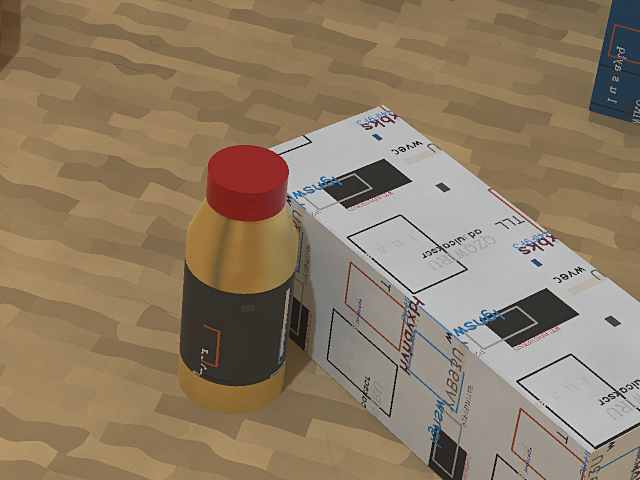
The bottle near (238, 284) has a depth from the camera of 70.7 cm.
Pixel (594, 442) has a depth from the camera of 65.3 cm.
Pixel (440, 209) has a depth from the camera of 74.9 cm.
